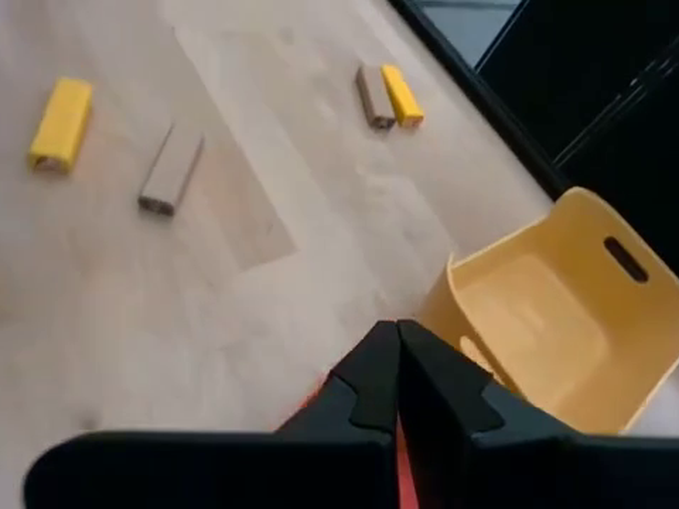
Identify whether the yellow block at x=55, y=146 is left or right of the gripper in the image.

Left

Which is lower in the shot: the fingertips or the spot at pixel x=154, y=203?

The fingertips

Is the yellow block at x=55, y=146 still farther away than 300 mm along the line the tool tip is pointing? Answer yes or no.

No

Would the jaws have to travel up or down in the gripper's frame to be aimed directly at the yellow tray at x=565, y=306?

Down

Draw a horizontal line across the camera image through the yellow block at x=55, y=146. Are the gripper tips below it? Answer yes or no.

Yes

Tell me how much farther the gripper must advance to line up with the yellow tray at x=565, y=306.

Approximately 271 mm

